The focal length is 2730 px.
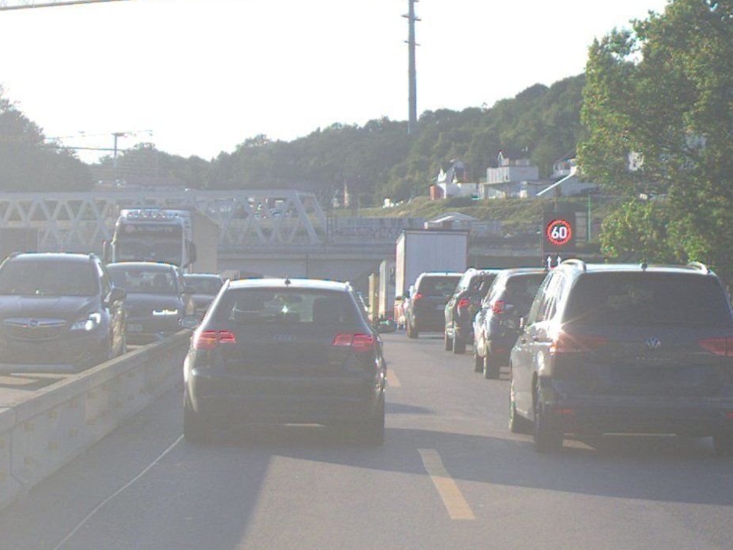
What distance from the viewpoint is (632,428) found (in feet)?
72.1

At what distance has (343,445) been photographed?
2290 cm

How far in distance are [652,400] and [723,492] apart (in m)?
3.11

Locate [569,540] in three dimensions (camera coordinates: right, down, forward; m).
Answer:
(1.14, 1.47, 15.31)

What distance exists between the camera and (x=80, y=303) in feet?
112

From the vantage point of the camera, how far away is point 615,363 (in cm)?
2192

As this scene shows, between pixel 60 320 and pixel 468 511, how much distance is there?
707 inches

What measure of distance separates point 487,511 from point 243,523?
1706 millimetres

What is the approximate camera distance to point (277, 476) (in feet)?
63.8

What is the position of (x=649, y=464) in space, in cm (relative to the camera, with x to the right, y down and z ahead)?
(221, 147, 2128)

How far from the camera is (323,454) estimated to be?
72.1 ft

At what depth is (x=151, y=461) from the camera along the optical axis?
821 inches

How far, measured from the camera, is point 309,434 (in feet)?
79.4

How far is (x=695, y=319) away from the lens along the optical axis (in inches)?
862

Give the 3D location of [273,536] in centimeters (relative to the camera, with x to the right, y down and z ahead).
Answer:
(-52, 147, 1553)

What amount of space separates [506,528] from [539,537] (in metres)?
0.43
